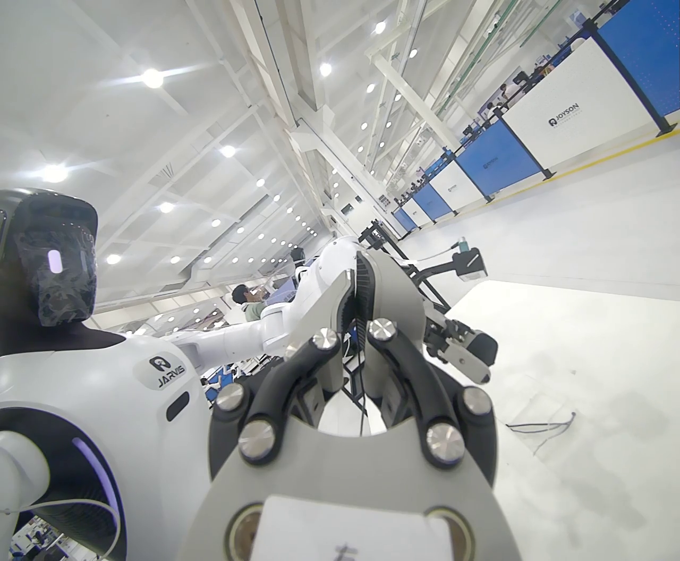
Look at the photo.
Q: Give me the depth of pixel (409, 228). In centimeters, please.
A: Looks like 666.6 centimeters.
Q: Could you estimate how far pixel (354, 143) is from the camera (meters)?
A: Close to 6.479 meters.
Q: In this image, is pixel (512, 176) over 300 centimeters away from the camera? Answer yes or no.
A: yes
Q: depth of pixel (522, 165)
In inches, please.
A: I'd estimate 146.6 inches.
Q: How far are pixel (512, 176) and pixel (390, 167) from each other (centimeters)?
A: The distance is about 305.6 centimeters.
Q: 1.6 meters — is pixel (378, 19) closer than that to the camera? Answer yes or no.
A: no
